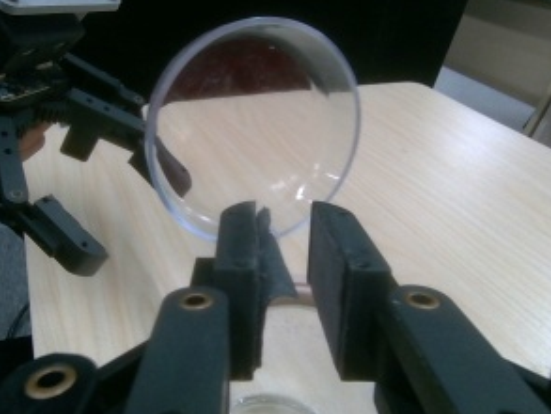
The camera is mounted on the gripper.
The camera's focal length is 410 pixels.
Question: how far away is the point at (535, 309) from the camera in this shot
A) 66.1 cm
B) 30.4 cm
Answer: B) 30.4 cm

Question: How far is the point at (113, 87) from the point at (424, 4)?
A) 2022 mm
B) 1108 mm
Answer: B) 1108 mm

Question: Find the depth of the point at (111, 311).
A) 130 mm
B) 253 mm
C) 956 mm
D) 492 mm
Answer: B) 253 mm

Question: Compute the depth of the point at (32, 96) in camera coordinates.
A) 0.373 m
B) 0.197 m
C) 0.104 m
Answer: B) 0.197 m

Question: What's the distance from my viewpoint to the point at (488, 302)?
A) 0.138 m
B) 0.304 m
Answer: B) 0.304 m

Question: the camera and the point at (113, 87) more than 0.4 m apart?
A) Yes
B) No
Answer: B) No

